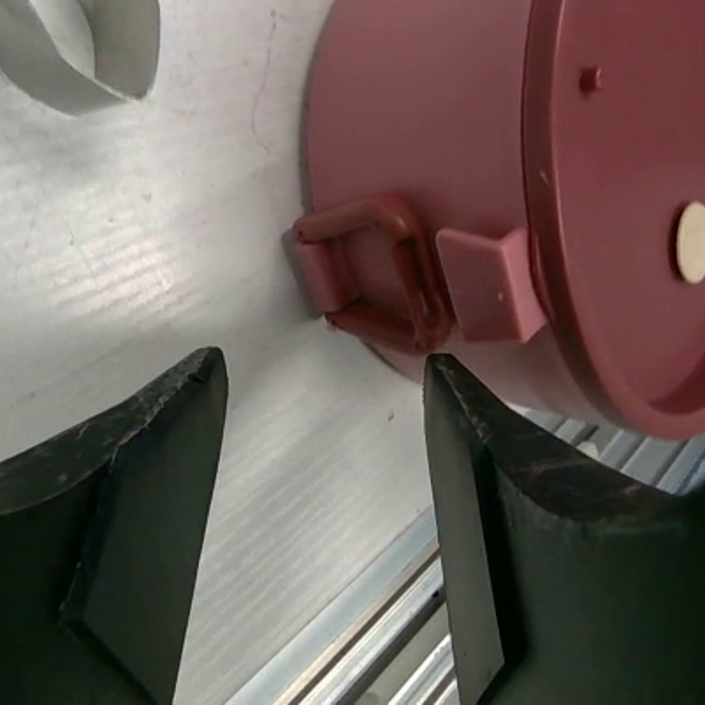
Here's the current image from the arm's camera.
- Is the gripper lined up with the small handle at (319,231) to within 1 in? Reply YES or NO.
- YES
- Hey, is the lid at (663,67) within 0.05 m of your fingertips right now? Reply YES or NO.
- NO
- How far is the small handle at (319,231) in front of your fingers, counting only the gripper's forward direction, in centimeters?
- 2.9 cm
